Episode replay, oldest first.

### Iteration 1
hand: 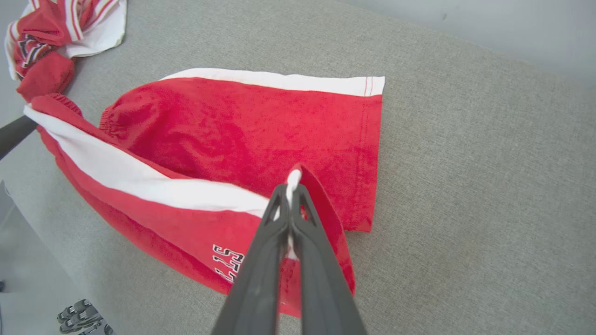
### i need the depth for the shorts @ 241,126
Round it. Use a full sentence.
From the viewpoint of this photo, the shorts @ 241,126 are 0.23 meters away.

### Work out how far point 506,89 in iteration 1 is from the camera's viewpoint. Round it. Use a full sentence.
The depth at point 506,89 in iteration 1 is 0.20 meters.


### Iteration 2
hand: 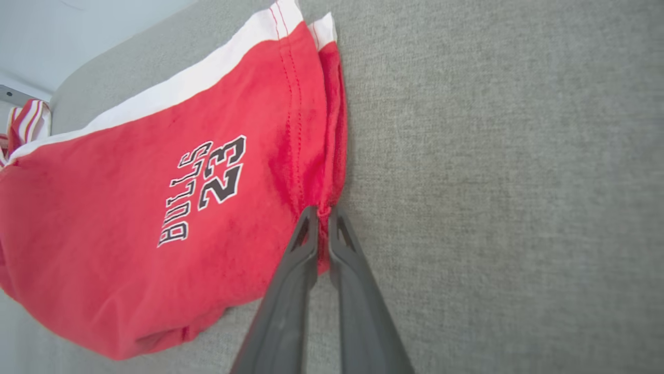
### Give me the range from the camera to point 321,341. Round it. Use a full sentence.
The estimated depth of point 321,341 from the camera is 0.10 meters.

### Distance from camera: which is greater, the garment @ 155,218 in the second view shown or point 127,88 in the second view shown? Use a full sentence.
Comparing point 127,88 in the second view shown and the garment @ 155,218 in the second view shown, the more distant object is point 127,88 in the second view shown.

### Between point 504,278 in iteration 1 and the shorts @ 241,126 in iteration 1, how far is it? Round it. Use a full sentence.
As the crow flies, the shorts @ 241,126 in iteration 1 to point 504,278 in iteration 1 is 0.25 meters.

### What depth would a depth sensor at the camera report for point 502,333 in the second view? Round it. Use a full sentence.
Looking through the camera, point 502,333 in the second view is about 0.08 meters away.

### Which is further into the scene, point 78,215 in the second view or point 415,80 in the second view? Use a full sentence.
For point 78,215 in the second view versus point 415,80 in the second view, the deeper object is point 78,215 in the second view.

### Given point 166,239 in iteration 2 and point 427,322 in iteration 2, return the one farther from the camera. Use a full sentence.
Of the two, point 166,239 in iteration 2 and point 427,322 in iteration 2, the farther is point 166,239 in iteration 2.

